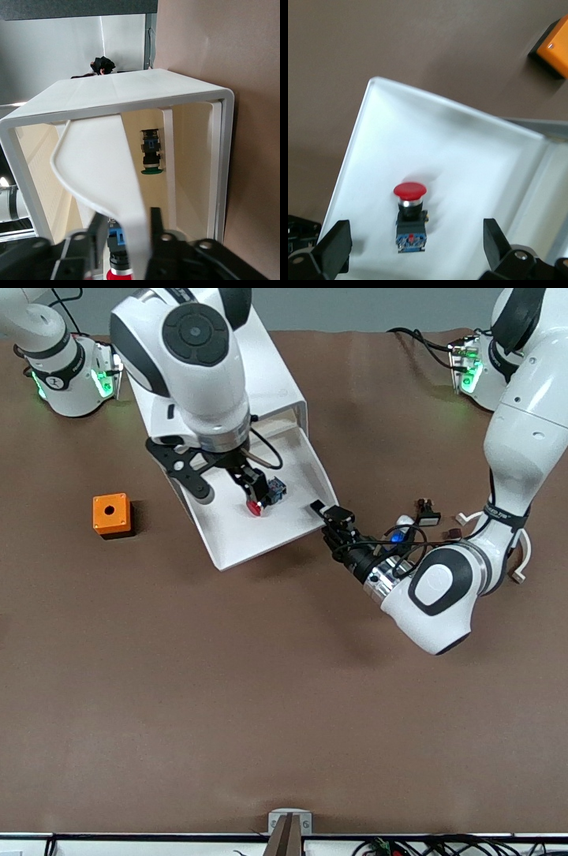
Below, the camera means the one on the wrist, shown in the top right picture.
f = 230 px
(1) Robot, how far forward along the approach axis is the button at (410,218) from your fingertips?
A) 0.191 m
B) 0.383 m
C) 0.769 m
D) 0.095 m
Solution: D
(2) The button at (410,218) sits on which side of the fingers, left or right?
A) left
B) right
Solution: A
